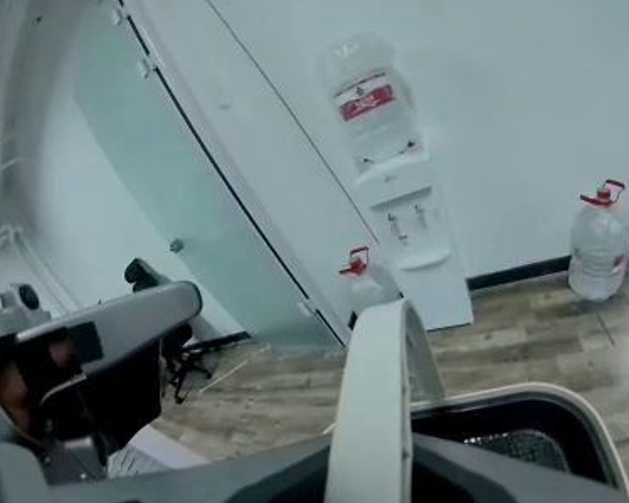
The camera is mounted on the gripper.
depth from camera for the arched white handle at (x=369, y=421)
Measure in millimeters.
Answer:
It's about 69 millimeters away.
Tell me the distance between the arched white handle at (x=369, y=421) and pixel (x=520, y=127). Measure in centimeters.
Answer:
roughly 120.1 centimeters
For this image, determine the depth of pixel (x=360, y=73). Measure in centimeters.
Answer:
Looks like 76.8 centimeters.
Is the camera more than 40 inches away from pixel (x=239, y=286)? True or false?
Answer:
True
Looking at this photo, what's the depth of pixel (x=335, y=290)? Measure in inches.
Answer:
Roughly 56.3 inches.
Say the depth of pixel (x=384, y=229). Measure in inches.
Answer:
I'd estimate 38.8 inches.
